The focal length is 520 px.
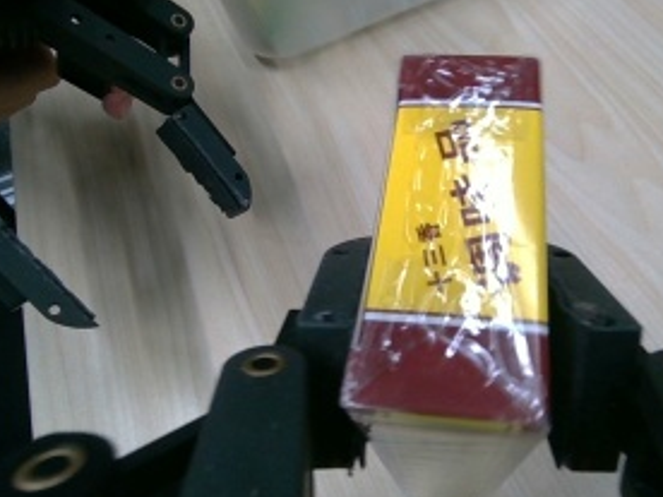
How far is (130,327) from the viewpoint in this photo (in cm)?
21.8

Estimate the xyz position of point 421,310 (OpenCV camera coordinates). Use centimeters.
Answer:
(1.2, 0.8, 6.7)

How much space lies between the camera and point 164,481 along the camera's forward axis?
0.217ft

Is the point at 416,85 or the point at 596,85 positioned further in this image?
the point at 596,85

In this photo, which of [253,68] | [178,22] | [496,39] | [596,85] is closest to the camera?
[178,22]

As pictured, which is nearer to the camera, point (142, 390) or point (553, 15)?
point (142, 390)

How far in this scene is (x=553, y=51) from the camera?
250mm

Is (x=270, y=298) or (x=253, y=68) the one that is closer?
(x=270, y=298)

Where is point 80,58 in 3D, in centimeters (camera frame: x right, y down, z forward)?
(-7.9, -6.1, 17.5)

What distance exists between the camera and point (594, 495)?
15.2 cm

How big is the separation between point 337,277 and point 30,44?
14.6 centimetres

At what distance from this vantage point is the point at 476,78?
0.085 meters

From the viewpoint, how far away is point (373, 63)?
0.882 ft

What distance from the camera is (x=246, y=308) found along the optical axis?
0.211 meters

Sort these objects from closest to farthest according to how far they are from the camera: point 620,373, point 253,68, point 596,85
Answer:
1. point 620,373
2. point 596,85
3. point 253,68

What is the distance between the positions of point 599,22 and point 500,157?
235 mm

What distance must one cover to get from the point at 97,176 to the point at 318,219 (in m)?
0.116

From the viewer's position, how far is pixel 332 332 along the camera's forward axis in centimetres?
7.3

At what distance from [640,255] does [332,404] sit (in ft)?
0.535

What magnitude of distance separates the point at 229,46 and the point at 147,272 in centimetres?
14.1

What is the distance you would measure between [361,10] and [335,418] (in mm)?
239

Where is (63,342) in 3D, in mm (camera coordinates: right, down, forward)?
(-105, 37, 221)

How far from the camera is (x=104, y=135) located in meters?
0.280
